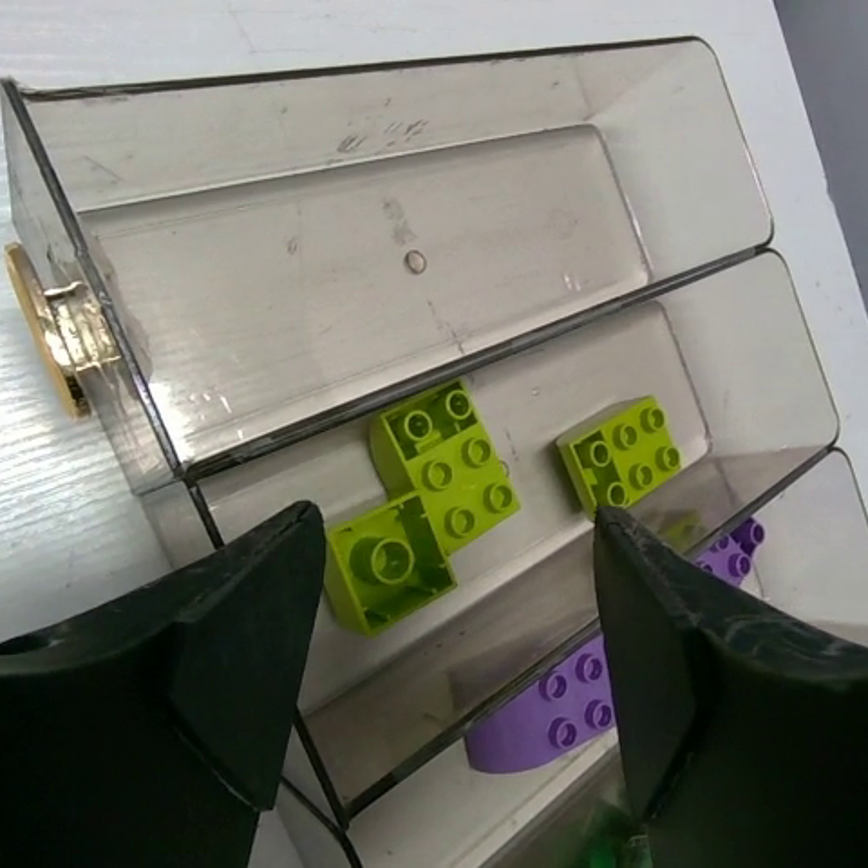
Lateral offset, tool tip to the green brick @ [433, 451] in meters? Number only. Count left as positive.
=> 0.010
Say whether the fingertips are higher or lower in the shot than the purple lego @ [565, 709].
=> higher
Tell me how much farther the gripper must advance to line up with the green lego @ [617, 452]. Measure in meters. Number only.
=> 0.079
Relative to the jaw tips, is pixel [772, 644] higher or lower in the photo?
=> lower
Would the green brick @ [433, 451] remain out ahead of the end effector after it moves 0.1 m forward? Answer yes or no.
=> no
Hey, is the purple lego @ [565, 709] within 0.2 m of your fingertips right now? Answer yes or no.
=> yes
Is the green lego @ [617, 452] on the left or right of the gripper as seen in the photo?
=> right
